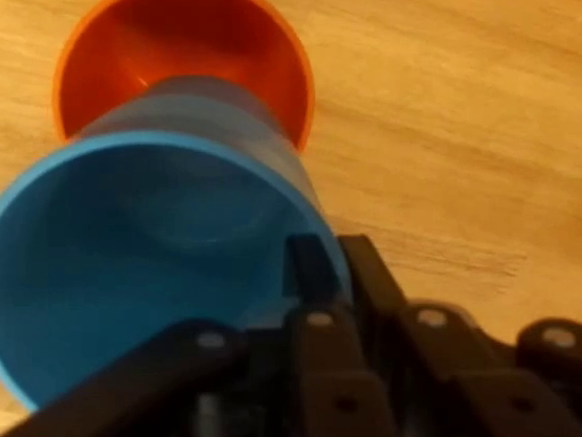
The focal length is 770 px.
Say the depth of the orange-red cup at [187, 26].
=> I'd say 0.30 m.
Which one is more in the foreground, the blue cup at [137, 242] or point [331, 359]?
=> It looks like point [331, 359] is nearer.
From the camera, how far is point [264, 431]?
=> Depth: 0.12 m.
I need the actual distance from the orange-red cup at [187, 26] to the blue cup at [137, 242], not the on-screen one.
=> Straight line: 0.11 m.
